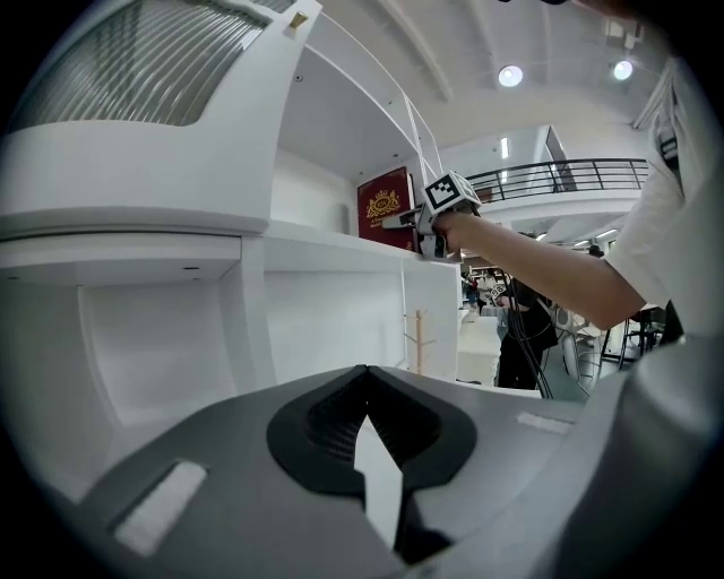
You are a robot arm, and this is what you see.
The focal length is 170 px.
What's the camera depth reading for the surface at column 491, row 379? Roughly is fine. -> 85 cm
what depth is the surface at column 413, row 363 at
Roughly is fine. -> 79 cm
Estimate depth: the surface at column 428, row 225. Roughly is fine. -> 30 cm
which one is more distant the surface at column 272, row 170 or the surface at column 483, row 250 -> the surface at column 483, row 250
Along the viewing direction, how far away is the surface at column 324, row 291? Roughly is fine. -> 45 cm
